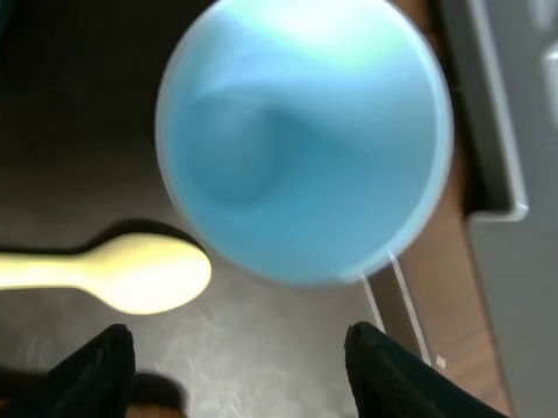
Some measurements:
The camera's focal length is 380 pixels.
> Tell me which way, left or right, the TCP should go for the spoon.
left
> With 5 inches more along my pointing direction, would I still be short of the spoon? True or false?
False
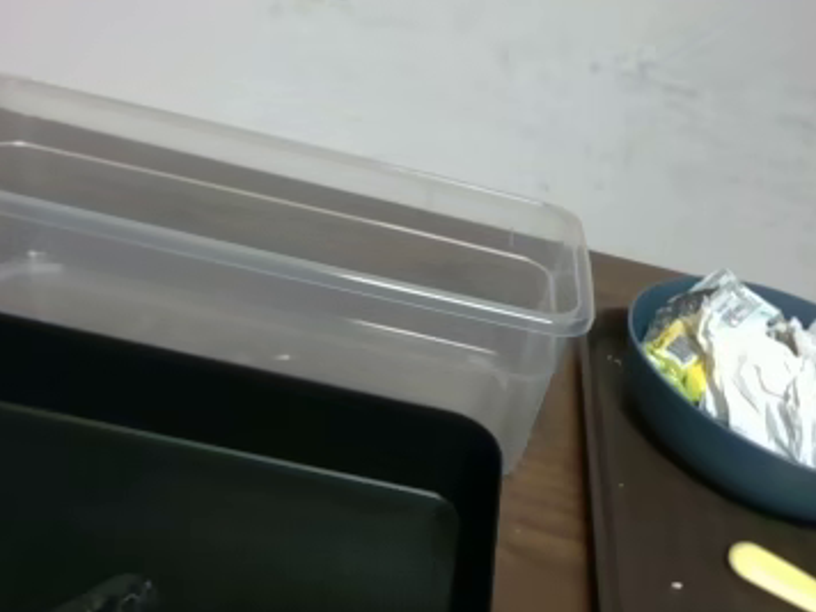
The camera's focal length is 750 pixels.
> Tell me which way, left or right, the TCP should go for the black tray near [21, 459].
left
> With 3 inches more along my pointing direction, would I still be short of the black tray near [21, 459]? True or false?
True
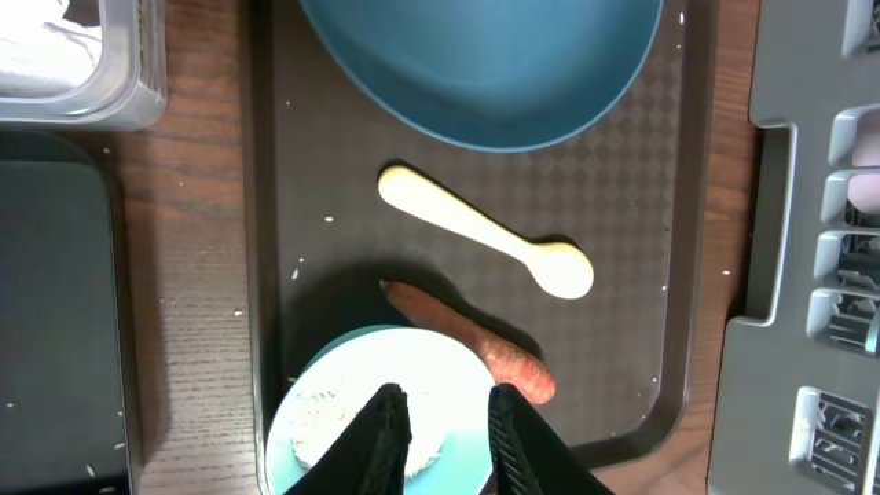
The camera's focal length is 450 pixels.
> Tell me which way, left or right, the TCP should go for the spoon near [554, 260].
right
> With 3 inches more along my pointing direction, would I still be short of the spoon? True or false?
True
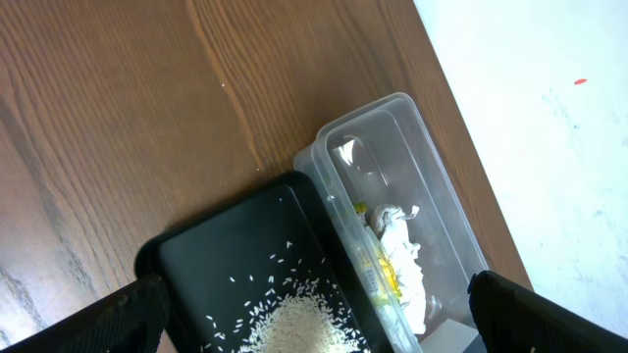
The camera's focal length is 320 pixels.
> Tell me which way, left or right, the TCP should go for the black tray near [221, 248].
left
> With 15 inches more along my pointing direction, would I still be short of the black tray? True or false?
False
